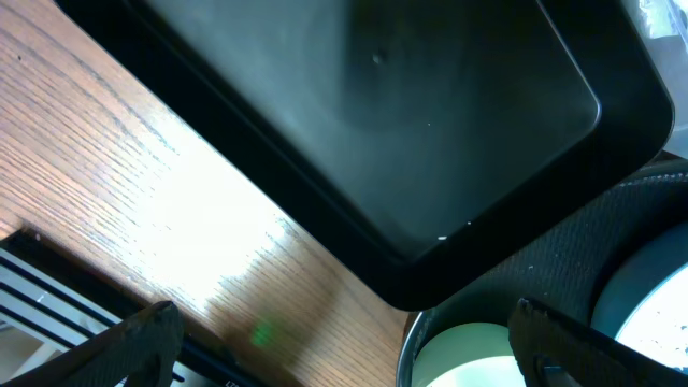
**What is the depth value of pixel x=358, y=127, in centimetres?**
21.7 cm

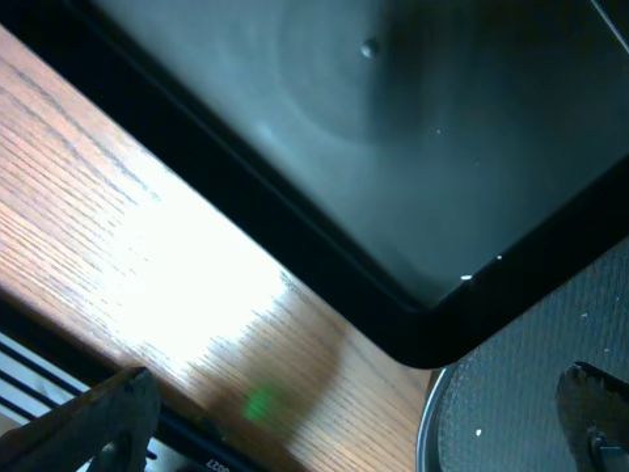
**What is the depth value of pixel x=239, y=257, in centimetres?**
25.0 cm

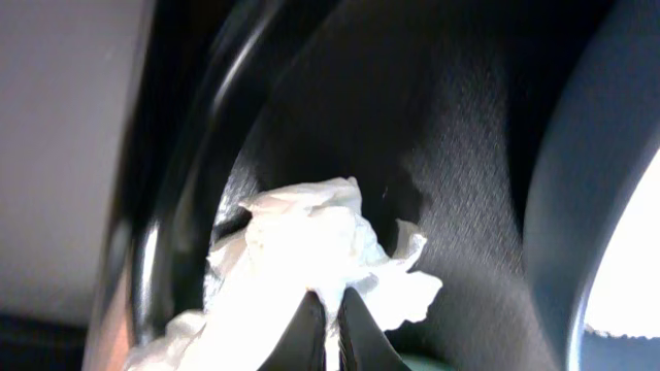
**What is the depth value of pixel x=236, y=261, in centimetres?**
9.4 cm

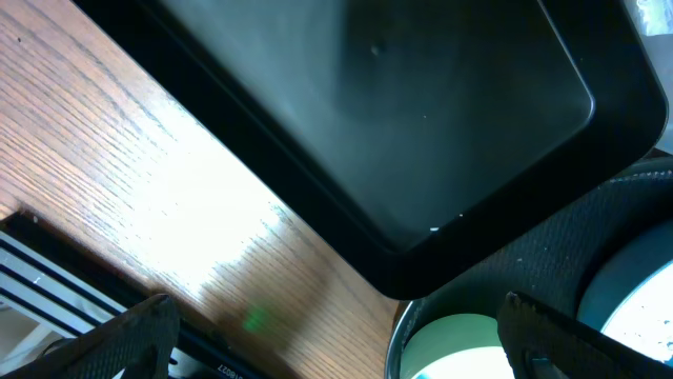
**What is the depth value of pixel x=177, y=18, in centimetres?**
19.0 cm

